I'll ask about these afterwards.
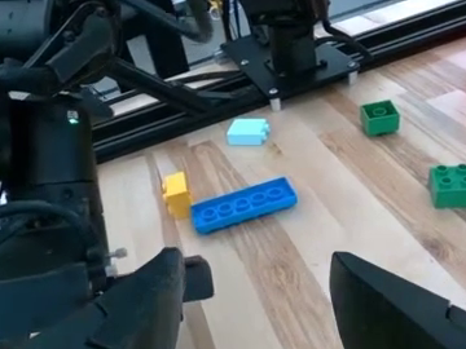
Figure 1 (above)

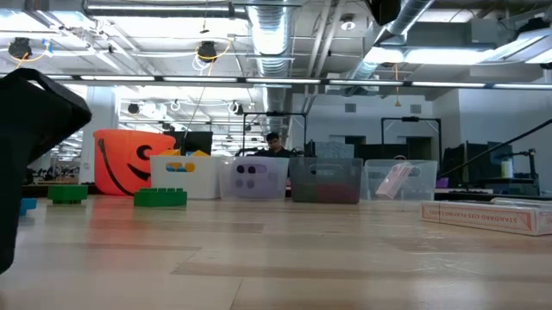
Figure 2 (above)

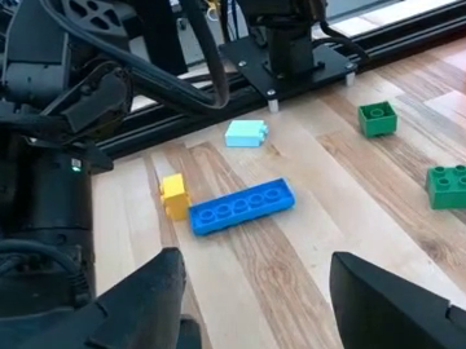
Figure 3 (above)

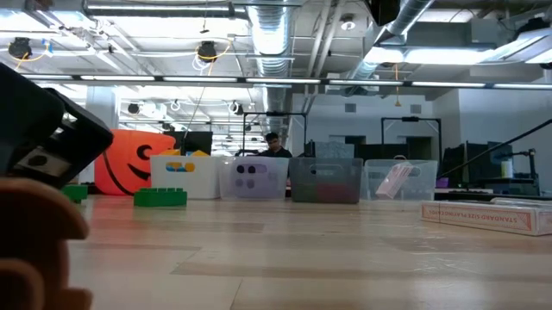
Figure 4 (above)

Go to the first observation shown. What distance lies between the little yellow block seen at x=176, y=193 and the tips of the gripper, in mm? Roughly 290 mm.
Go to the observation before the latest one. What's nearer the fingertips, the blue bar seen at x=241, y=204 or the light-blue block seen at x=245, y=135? Closer one's the blue bar.
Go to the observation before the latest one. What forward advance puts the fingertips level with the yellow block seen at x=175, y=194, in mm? Close to 273 mm.
